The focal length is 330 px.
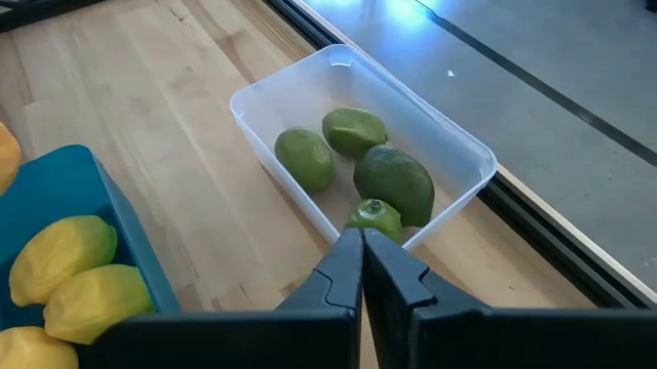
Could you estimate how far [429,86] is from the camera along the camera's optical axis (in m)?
1.617

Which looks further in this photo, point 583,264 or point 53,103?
point 53,103

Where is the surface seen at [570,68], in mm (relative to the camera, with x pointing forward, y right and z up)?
(1680, 1195, 598)

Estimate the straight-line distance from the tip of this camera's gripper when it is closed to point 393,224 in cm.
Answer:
12.3

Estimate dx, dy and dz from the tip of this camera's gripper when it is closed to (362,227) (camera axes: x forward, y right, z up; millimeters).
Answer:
(117, 8, -10)

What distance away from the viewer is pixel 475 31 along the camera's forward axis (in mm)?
1860

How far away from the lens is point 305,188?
10.78 inches

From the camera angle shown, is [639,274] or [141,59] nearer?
[141,59]

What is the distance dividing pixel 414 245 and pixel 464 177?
0.247 feet

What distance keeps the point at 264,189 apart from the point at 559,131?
158.3cm

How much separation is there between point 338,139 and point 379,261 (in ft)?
0.722

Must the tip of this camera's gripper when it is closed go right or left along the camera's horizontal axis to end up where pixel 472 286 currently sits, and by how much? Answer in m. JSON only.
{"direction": "right", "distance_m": 0.093}

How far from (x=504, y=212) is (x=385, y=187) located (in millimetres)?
108

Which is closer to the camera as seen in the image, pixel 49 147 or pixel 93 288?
pixel 93 288

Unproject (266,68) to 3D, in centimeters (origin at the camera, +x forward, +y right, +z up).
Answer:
(39.4, -8.1, 13.9)

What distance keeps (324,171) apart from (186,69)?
0.245 metres

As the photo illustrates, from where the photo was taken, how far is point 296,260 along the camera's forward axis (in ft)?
0.871

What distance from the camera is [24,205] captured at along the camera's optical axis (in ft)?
0.845

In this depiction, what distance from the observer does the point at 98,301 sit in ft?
0.646

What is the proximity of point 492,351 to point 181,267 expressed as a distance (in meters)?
0.272

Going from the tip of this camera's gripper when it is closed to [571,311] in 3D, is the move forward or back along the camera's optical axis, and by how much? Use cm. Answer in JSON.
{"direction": "back", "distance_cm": 7.2}

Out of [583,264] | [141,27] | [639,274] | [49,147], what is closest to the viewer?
[583,264]

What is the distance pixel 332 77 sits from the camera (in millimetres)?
327

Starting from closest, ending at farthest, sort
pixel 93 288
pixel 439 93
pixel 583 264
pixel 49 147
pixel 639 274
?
pixel 93 288 < pixel 583 264 < pixel 49 147 < pixel 639 274 < pixel 439 93

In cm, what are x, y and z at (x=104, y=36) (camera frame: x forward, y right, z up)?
(43.7, -30.6, 19.8)

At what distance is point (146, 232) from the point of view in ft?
0.925

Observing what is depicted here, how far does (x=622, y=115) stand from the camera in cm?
150.5
